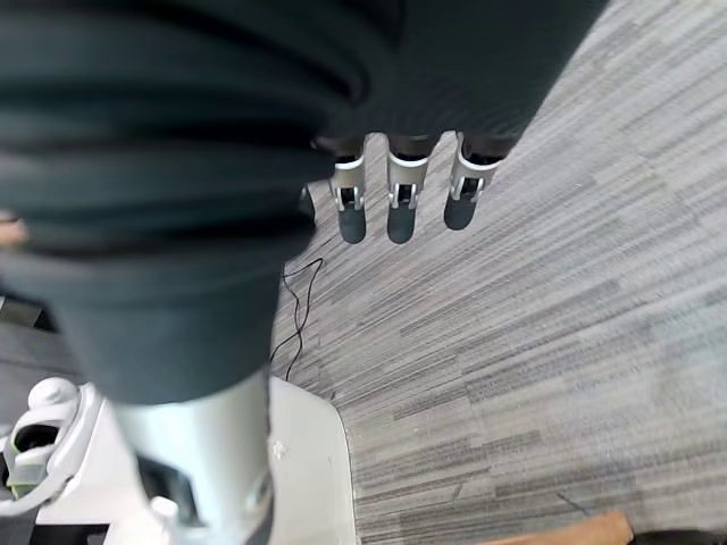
Looking at the spot at <193, 348> and the spot at <115, 444>, the camera sits closer to the spot at <193, 348>.
Between the spot at <692, 131> and the spot at <314, 346>, the object deeper in the scene is the spot at <314, 346>.
The camera's distance to the spot at <260, 189> comes out to 6.2cm.
As far as I can tell, the spot at <521, 479> is 64.1cm from the camera.
Looking through the camera, the spot at <477, 375> is about 75.1cm away.
The real-world distance between the spot at <521, 479> and the spot at <314, 346> is approximately 67.7cm.
